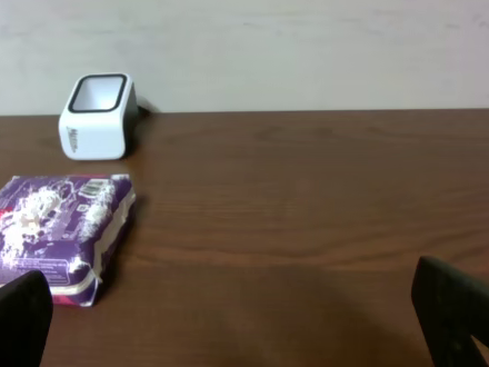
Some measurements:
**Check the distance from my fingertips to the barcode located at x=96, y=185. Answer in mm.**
Around 276 millimetres

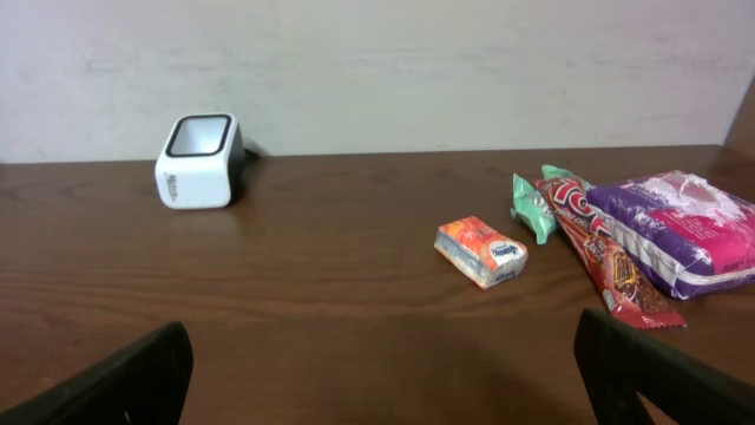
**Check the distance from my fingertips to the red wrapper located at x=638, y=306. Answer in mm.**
Around 306 millimetres

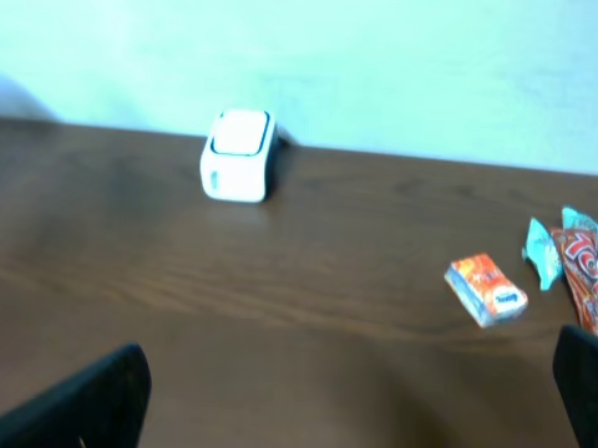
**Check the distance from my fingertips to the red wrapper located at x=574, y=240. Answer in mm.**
Around 422 millimetres

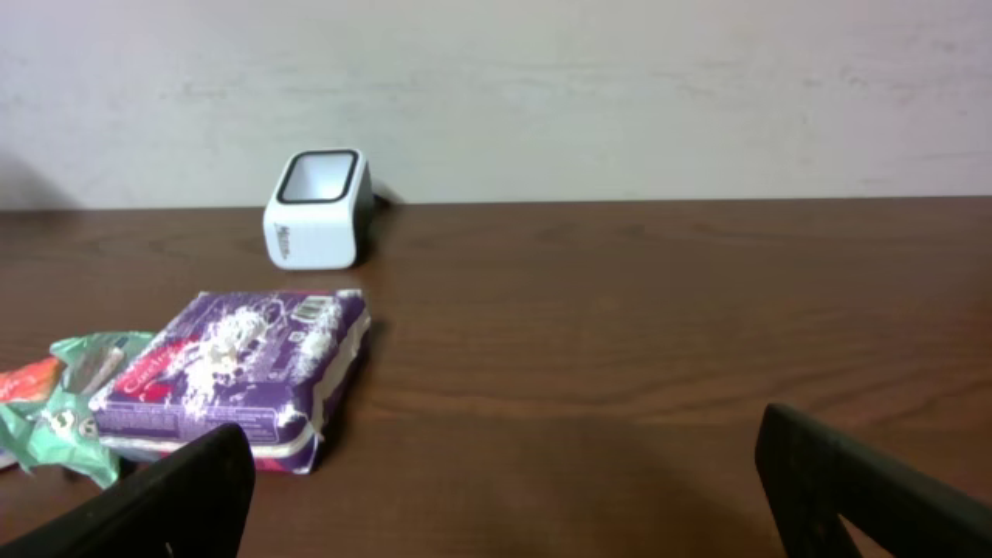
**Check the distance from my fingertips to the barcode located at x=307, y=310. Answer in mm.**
Around 271 millimetres

